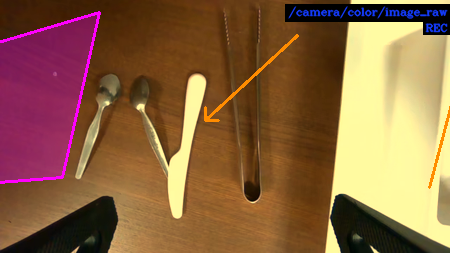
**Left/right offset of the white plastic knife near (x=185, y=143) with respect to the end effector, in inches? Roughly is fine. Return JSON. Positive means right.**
{"right_in": -2}

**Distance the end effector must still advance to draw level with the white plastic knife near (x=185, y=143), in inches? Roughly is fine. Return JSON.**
{"result_in": 7}

